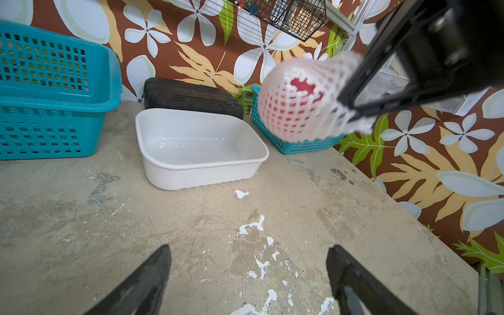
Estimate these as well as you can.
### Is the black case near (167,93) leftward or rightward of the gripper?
Left

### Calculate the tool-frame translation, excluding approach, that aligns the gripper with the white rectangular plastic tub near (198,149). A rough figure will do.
Left: 5 in, down: 3 in

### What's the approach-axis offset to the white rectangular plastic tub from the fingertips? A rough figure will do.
12 in

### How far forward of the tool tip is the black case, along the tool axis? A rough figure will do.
14 in

